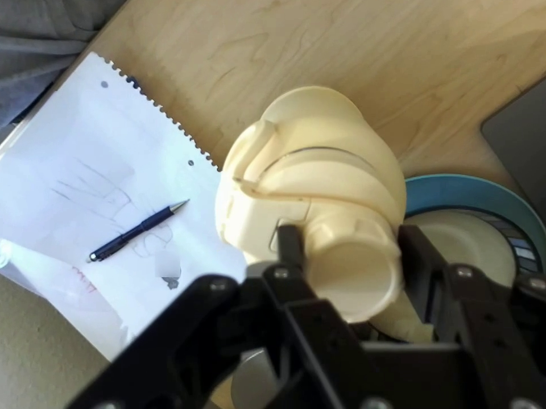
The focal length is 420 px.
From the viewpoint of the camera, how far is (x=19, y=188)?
411 mm

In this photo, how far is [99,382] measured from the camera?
0.084 metres

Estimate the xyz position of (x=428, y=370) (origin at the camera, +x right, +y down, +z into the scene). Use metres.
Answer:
(0.033, 0.035, 0.089)

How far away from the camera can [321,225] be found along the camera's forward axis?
0.158 m

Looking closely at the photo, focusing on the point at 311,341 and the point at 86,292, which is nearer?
the point at 311,341

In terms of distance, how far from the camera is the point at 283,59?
0.404 meters

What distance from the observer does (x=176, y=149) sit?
0.425 meters

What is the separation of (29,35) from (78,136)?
97 millimetres

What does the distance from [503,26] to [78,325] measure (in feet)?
1.896

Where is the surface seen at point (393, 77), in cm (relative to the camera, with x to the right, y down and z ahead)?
(11.7, -12.4, 40.7)

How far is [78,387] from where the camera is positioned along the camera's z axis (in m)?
0.601

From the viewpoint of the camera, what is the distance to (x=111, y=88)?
392 mm

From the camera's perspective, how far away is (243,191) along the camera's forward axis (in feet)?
0.555

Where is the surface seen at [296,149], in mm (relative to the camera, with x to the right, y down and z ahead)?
(10, -24, 180)

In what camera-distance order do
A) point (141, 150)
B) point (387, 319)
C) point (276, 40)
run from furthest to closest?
point (387, 319) → point (141, 150) → point (276, 40)

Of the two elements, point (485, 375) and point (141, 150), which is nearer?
point (485, 375)

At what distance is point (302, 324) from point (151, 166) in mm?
371

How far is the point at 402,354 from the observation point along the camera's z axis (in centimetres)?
9.4

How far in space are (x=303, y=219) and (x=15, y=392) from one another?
1.842ft

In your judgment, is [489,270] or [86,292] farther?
[86,292]

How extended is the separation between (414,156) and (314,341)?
384 millimetres

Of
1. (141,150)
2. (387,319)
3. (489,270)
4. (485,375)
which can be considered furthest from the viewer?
(387,319)

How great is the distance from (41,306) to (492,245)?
60.0 centimetres
